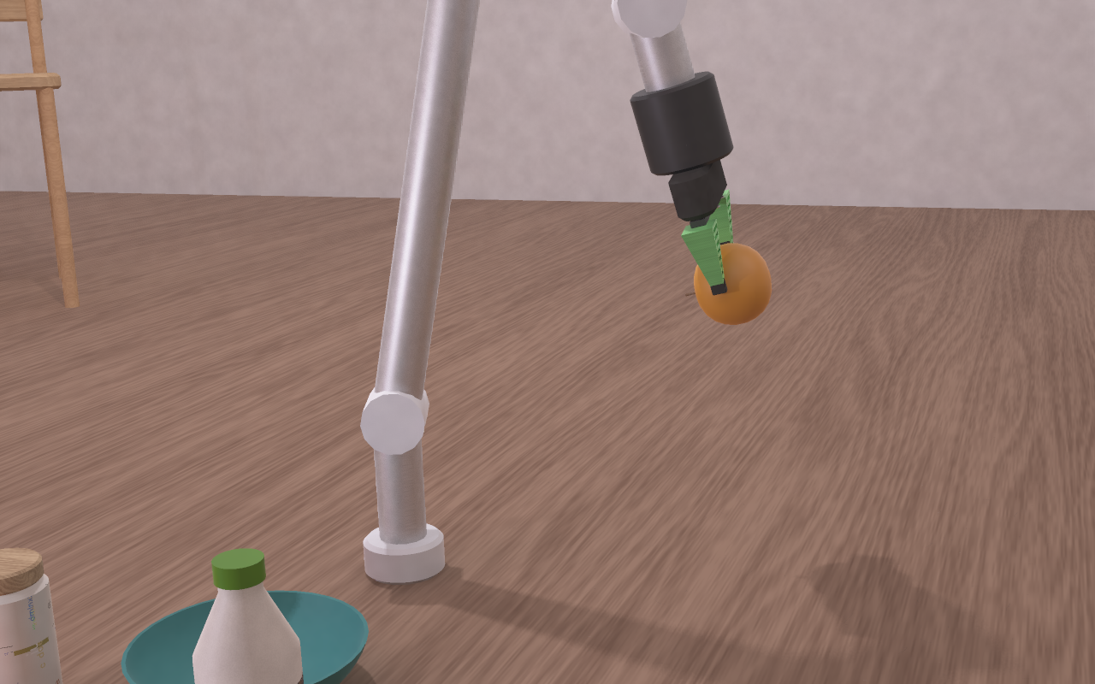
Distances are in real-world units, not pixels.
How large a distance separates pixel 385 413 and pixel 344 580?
172 millimetres

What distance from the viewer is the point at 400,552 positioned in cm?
111.3

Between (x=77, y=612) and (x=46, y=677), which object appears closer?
(x=46, y=677)

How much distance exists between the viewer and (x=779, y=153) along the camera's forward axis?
11.955 feet

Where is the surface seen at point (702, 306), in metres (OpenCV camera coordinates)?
(0.139, -0.032, 1.089)

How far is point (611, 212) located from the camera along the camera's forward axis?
3627 millimetres

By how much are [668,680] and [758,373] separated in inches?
36.20

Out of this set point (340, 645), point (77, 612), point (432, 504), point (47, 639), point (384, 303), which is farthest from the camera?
point (384, 303)

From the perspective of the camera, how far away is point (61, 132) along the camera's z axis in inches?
182.81

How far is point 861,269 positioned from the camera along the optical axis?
102.21 inches

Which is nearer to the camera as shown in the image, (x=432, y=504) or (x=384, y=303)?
(x=432, y=504)

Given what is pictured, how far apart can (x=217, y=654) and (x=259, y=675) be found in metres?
0.027

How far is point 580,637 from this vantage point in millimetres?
1012

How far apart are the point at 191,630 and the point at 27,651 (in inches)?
5.33

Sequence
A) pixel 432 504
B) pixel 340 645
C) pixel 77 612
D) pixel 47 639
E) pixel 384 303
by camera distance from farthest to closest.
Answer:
1. pixel 384 303
2. pixel 432 504
3. pixel 77 612
4. pixel 340 645
5. pixel 47 639

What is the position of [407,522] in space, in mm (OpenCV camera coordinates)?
(-129, 166, 1122)

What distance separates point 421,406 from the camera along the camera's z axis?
43.14 inches

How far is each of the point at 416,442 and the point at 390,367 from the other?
0.071m

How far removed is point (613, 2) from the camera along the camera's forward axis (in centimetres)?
103.7

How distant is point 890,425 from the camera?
1542 mm

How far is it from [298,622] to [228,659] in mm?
307

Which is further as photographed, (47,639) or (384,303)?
(384,303)

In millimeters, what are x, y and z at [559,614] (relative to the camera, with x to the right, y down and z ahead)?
(11, 235, 1054)
